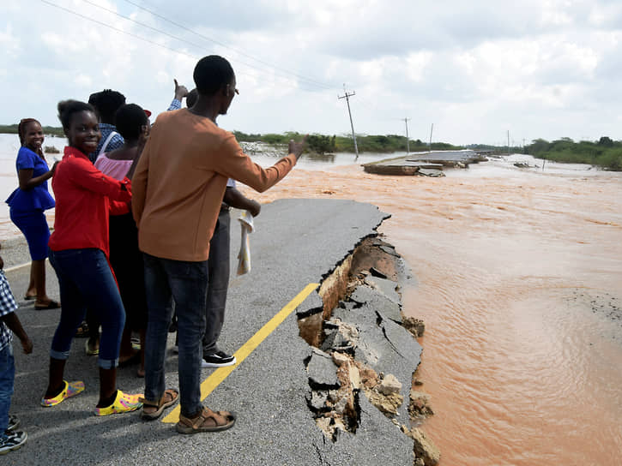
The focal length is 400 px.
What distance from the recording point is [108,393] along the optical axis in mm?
2413

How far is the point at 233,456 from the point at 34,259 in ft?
10.0

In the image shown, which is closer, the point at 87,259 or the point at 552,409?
the point at 87,259

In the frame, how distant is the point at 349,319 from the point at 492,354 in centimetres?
210

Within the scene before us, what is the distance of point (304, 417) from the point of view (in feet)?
8.41

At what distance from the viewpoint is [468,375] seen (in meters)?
4.77

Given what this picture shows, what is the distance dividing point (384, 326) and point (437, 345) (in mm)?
1110

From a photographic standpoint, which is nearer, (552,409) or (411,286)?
(552,409)

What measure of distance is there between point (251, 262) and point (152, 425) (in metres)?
3.43

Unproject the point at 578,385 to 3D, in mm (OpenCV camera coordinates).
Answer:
(3144, 1799, 4740)

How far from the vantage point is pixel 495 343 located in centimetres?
557

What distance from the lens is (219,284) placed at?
2.81 m

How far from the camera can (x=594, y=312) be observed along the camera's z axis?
22.1 ft

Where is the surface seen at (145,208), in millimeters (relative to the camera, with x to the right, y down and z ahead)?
(-847, -125, 2050)

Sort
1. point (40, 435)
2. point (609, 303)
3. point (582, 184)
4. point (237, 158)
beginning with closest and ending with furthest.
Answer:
point (237, 158) → point (40, 435) → point (609, 303) → point (582, 184)

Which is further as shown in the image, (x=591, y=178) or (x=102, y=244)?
(x=591, y=178)

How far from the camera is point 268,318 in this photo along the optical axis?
3.94 metres

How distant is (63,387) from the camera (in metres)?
2.61

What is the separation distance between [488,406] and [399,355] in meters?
1.07

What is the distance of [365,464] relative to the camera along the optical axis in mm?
2309

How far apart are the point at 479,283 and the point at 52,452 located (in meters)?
7.26

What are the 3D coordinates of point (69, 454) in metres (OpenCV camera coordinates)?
(-1.29, 1.19, 2.14)

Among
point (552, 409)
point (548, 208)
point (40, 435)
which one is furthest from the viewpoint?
point (548, 208)
